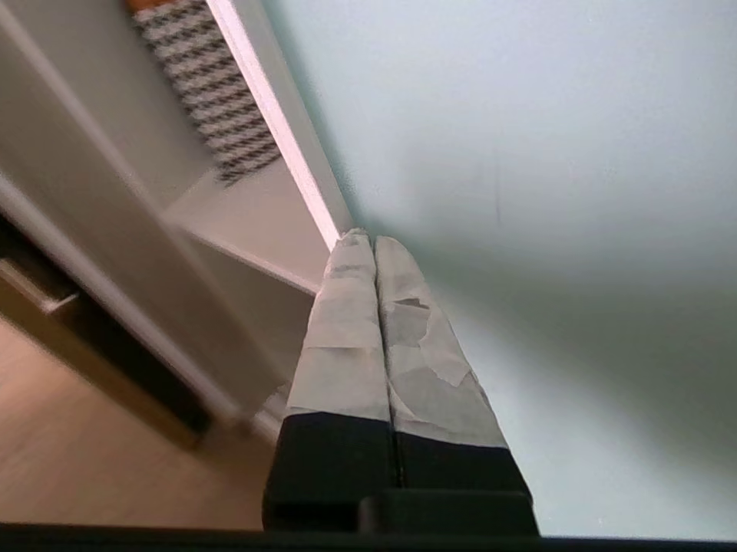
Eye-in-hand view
<question>camera to point (8, 402) distance pls
Report lengths in mm. No need to be exact. Leave out the unit.</question>
<answer>1269</answer>
<question>What depth would a depth sensor at the camera report for point (130, 321) in mm? No need to be exact. Leave out the unit.</question>
<answer>723</answer>
<question>Let me check the distance from point (130, 321) to point (26, 217). Report lengths in mm. No need to be exact. Leave out the unit.</question>
<answer>218</answer>
<question>Is point (26, 217) nearer to the camera than point (112, 389), or the other way round?</question>
<answer>point (26, 217)</answer>
<question>Estimate how far point (8, 402) lies from point (54, 218) in the physical scene. Report lengths in mm. No need to be exact. Leave out the unit.</question>
<answer>1016</answer>
